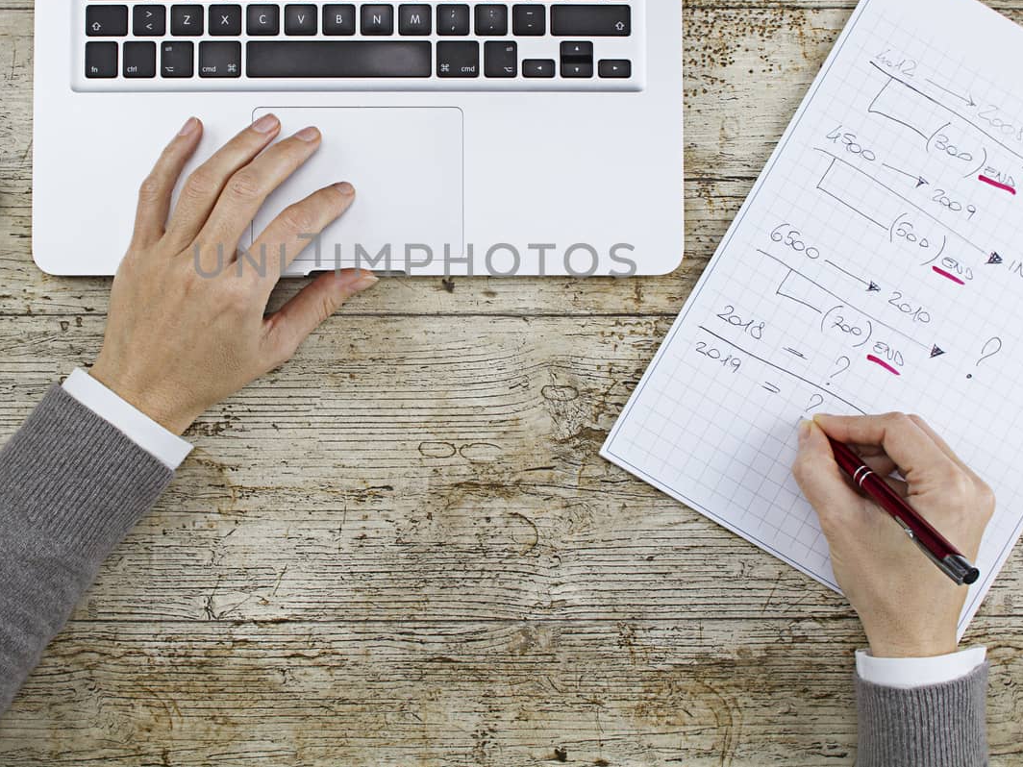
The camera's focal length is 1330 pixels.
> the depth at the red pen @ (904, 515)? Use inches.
The camera is 24.2 inches from the red pen @ (904, 515).
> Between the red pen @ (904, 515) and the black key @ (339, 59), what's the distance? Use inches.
~13.6 inches
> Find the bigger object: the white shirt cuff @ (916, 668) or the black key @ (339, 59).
The black key.
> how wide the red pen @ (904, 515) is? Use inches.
roughly 0.4 inches
